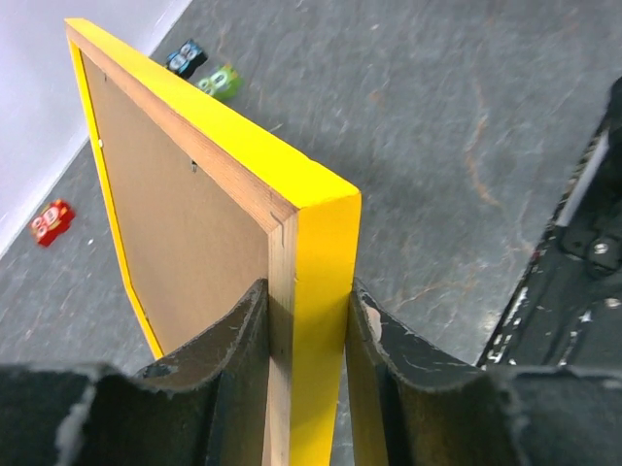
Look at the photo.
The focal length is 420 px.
Q: Tell me the depth offset from pixel 224,324 to pixel 617,48.
A: About 391 mm
Q: Depth reading at pixel 188,297?
A: About 252 mm
Q: Along the viewing direction, how far away is pixel 504,28?
A: About 547 mm
Q: i need the depth for pixel 332,227
A: About 108 mm
